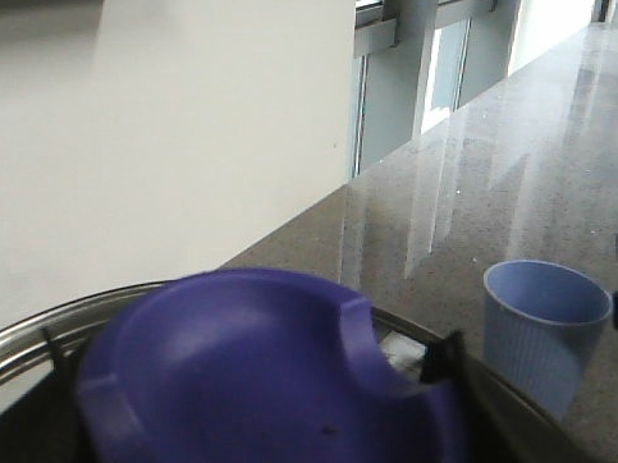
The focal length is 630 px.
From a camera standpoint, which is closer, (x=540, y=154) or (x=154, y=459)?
(x=154, y=459)

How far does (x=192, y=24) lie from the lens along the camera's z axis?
51.0 centimetres

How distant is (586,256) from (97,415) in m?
0.705

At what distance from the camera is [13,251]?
16.68 inches

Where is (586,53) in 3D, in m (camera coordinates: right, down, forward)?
(0.726, -0.470, 1.693)

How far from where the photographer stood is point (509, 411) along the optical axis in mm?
94

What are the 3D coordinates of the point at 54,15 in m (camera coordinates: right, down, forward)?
(-0.165, -0.140, 0.397)

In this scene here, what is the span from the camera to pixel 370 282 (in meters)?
0.637

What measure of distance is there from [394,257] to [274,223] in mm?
142

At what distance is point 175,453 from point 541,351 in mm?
392

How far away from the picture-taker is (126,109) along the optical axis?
473mm

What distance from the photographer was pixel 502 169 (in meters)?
0.918

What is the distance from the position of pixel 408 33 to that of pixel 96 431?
174.3cm

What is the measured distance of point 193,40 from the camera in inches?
20.34

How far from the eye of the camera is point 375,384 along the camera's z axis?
100 millimetres

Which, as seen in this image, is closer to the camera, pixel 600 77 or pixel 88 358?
pixel 88 358

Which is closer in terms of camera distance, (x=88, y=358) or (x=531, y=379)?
(x=88, y=358)

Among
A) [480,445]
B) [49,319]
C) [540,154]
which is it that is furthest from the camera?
[540,154]

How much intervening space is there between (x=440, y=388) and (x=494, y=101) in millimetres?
1221

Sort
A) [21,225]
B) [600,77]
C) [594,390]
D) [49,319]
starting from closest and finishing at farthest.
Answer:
[49,319] → [21,225] → [594,390] → [600,77]

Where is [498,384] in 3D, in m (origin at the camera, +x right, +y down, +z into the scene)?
(0.029, 0.023, 0.101)

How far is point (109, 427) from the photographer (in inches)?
3.15

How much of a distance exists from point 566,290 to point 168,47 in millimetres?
355
